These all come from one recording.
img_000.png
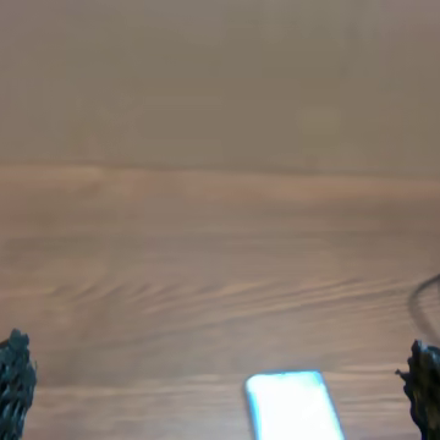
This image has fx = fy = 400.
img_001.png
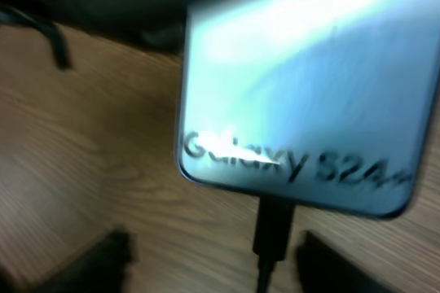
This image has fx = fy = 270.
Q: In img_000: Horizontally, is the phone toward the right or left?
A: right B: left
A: A
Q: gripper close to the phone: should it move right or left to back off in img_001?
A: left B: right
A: A
